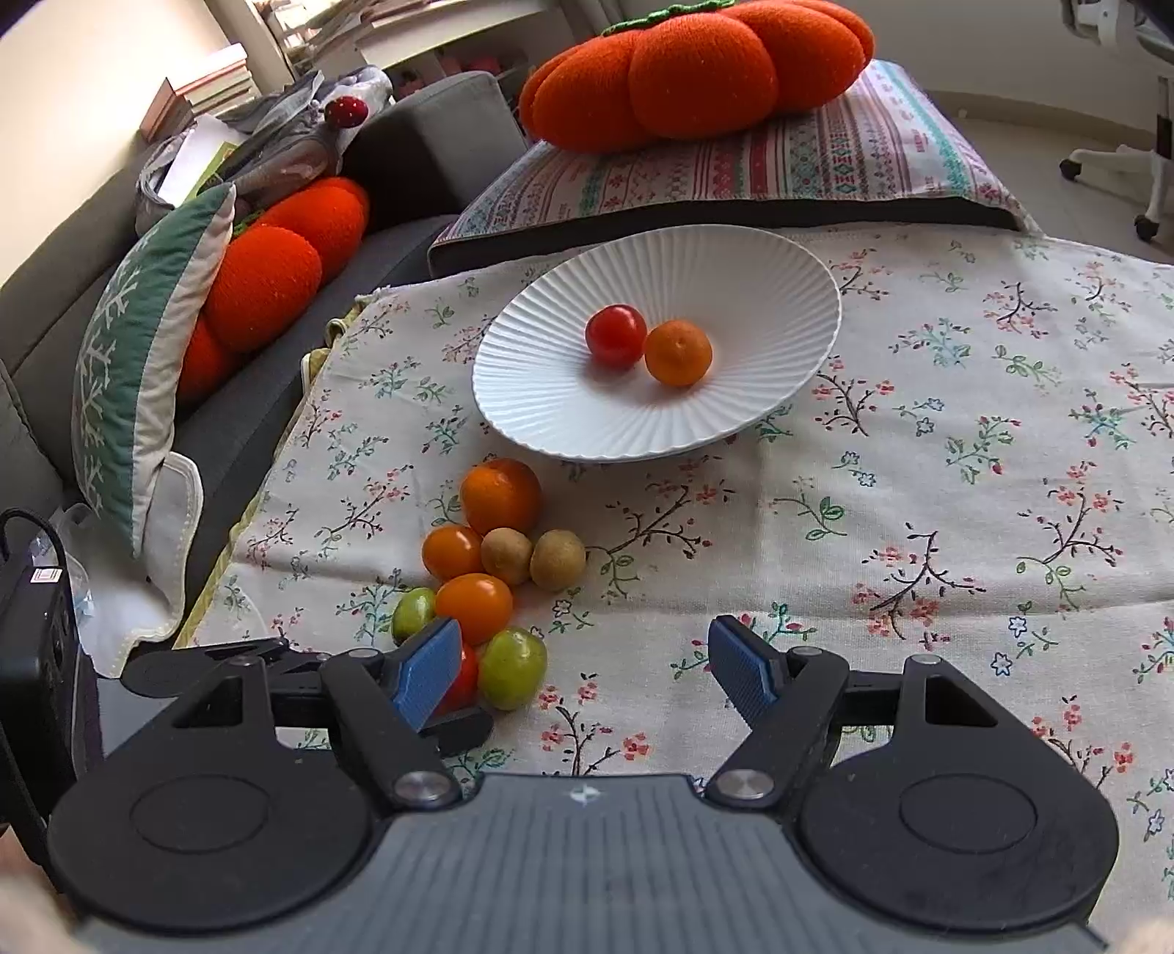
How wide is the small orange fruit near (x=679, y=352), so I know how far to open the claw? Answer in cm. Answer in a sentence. The true width of the small orange fruit near (x=679, y=352) is 3.7 centimeters.
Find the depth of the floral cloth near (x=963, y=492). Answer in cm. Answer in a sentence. The floral cloth near (x=963, y=492) sits 20.5 centimeters from the camera.
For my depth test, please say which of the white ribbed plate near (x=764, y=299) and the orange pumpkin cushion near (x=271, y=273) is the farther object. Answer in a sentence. Comparing the white ribbed plate near (x=764, y=299) with the orange pumpkin cushion near (x=271, y=273), the object at greater depth is the orange pumpkin cushion.
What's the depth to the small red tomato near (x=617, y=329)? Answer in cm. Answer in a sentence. Along the camera's viewing axis, the small red tomato near (x=617, y=329) is 30.9 centimeters out.
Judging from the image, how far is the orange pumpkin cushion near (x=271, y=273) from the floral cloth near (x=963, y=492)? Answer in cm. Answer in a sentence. In the real scene, the orange pumpkin cushion near (x=271, y=273) and the floral cloth near (x=963, y=492) are separated by 60.5 centimeters, point to point.
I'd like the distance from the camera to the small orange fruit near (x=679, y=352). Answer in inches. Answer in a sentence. From where the picture was taken, the small orange fruit near (x=679, y=352) is about 11.1 inches away.
